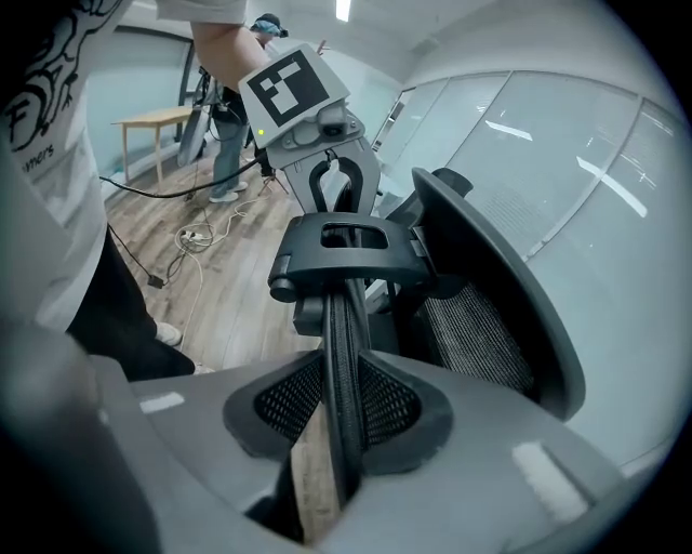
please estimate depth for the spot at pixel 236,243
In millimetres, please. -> 1241 millimetres.
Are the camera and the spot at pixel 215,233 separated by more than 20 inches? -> Yep.
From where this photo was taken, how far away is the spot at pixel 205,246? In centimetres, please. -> 109.7 centimetres.
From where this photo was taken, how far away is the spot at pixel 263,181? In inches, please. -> 77.9 inches.
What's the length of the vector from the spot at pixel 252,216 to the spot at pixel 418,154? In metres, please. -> 2.108 metres.
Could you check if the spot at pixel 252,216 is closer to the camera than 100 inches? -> Yep.
